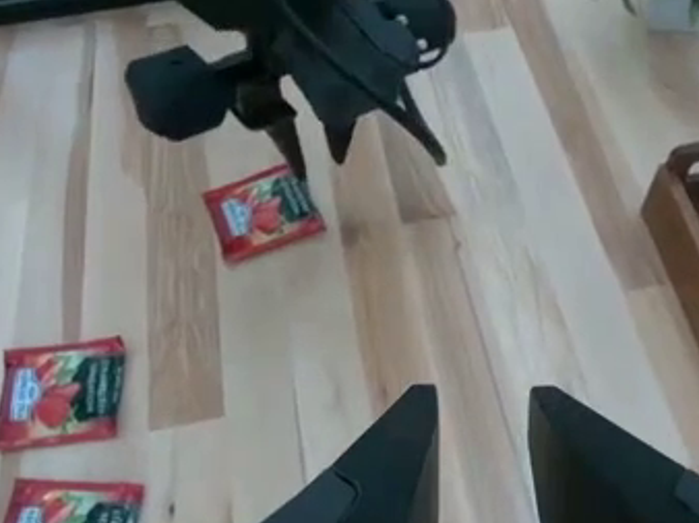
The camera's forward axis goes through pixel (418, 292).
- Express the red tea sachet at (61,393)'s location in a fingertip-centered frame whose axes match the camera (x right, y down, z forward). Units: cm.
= (-23.0, 4.2, 29.8)
